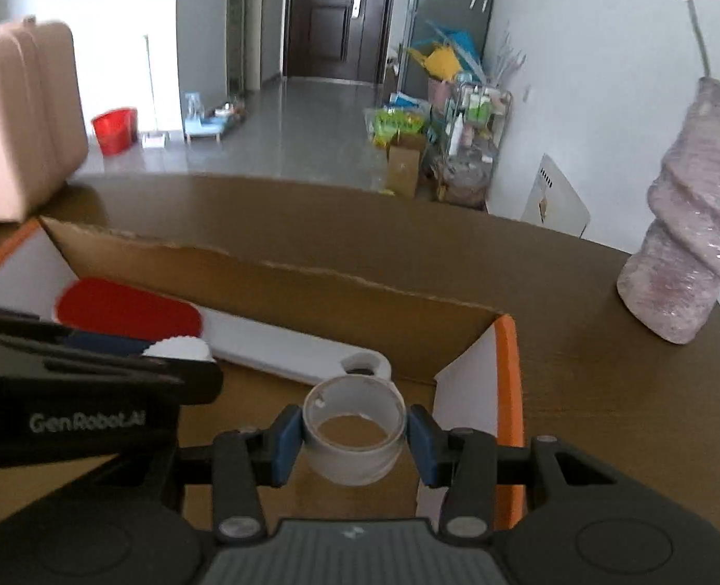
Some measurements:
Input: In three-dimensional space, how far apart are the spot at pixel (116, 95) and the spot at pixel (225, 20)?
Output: 108.9 cm.
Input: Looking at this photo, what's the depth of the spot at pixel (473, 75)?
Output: 177.9 cm.
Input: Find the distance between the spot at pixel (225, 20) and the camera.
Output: 246.6 cm.
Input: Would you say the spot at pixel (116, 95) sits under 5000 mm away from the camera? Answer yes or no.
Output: Yes.
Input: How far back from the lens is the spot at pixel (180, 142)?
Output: 244.6 cm.
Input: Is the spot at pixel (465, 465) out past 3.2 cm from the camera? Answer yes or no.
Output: Yes.
